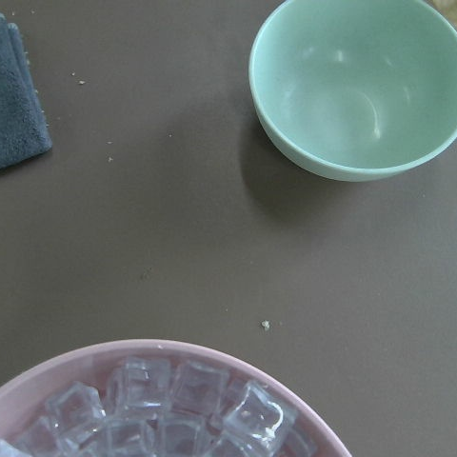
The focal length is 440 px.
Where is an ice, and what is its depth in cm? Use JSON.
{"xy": [199, 383], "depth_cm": 19.0}
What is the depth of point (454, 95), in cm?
26.9
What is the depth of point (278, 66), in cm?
29.5
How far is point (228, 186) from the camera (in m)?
0.308
